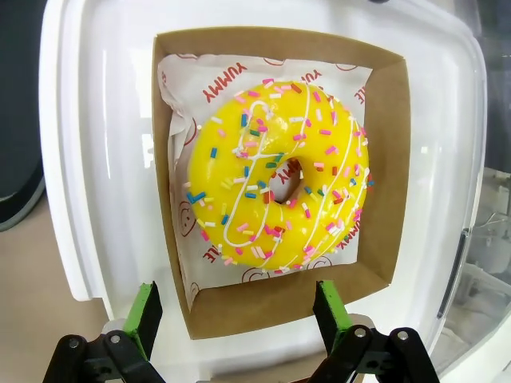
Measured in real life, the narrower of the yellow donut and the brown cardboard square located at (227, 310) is the yellow donut.
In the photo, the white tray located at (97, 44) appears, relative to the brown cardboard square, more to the left.
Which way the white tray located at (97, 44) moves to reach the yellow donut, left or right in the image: right.
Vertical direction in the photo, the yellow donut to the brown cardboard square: down.
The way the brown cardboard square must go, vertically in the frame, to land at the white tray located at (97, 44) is up.
